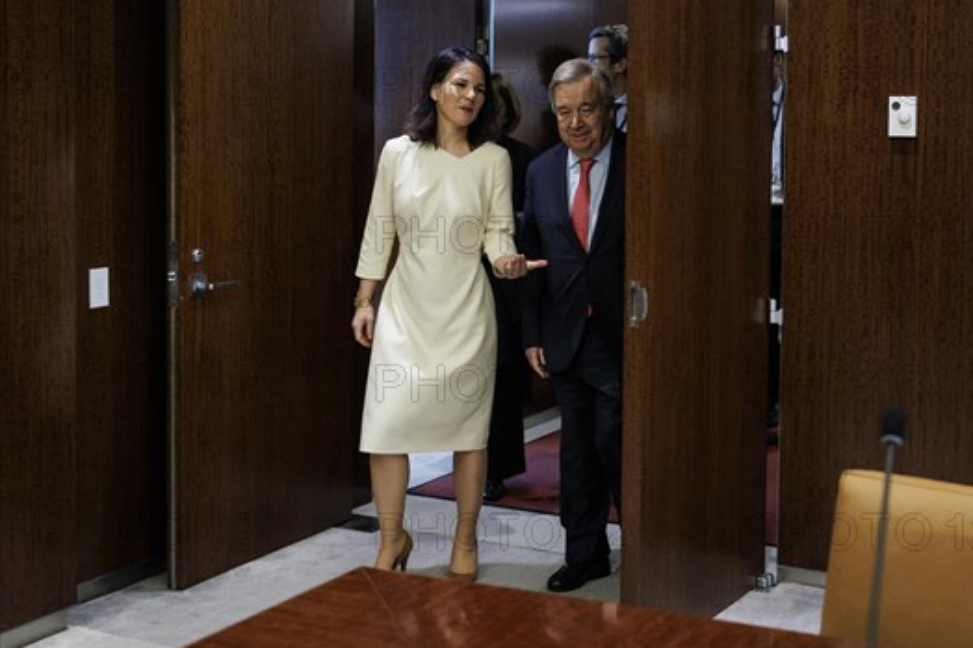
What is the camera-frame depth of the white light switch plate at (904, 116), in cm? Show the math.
Opposite edges: (902, 95), (902, 138)
Actual size parallel to the image plane ≈ 12.3 cm
Apparent size = 138 - 95 = 43 px
Focal length ≈ 1350 px
Distance = focal length · actual size / apparent size = 1350 · 12.3 / 43 = 386.2 cm
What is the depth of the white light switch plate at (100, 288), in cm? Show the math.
Opposite edges: (98, 267), (99, 308)
Actual size parallel to the image plane ≈ 11.7 cm
Apparent size = √((99 - 98)² + (308 - 267)²) = 41 px
Distance = focal length · actual size / apparent size = 1350 · 11.7 / 41 = 385.2 cm
